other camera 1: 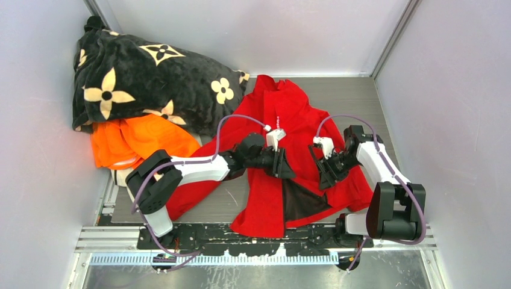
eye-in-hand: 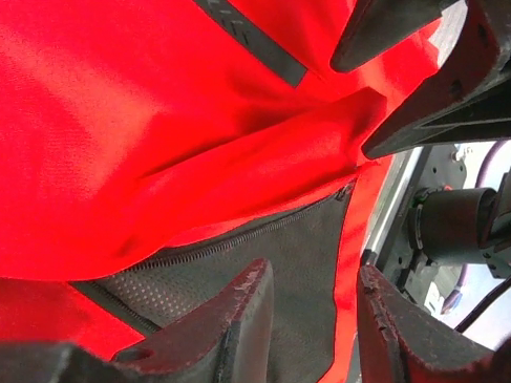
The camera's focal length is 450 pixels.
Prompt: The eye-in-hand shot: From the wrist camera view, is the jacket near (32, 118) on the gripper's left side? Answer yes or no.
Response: yes

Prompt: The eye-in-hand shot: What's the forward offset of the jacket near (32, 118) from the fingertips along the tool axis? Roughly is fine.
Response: 6cm

